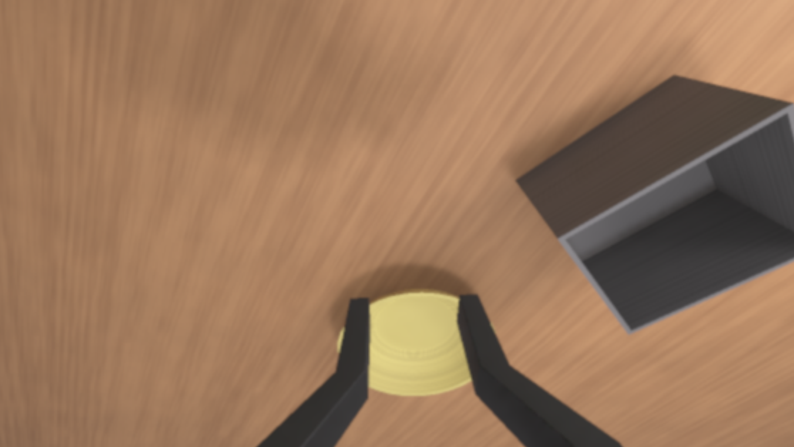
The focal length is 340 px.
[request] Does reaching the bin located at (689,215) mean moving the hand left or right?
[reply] right
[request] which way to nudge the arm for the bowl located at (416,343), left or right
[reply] right
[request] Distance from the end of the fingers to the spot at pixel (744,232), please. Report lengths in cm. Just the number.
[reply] 23.0
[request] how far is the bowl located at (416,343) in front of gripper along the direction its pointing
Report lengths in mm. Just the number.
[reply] 126
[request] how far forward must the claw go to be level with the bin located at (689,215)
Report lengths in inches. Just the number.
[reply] 4.2
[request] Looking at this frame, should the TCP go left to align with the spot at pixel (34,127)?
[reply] Yep.
